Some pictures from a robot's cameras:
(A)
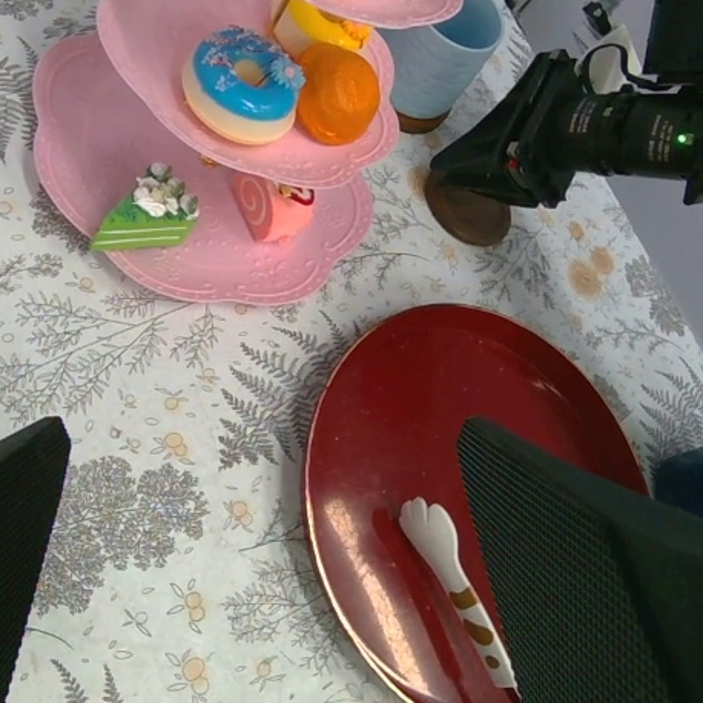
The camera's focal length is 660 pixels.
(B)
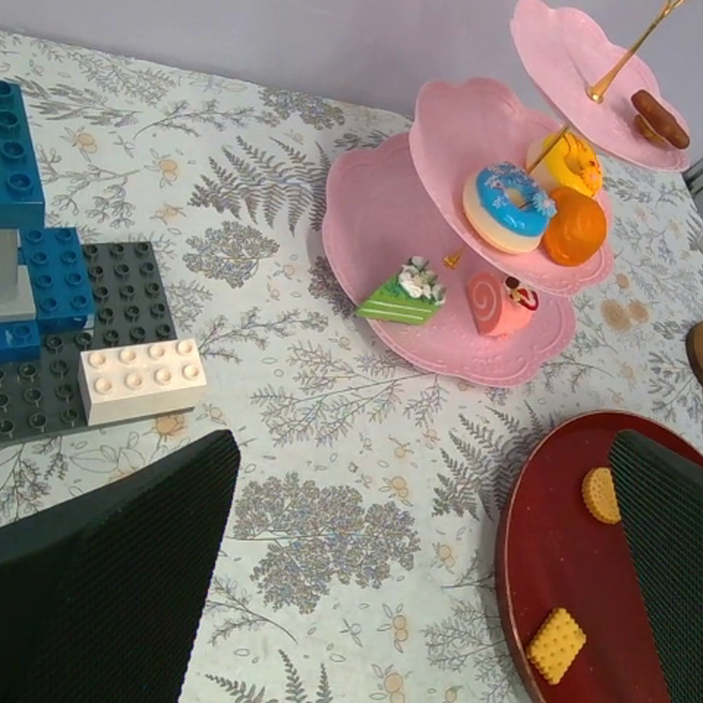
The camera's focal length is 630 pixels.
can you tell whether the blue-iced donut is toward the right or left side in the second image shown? Right
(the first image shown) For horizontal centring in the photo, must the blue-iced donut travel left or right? Right
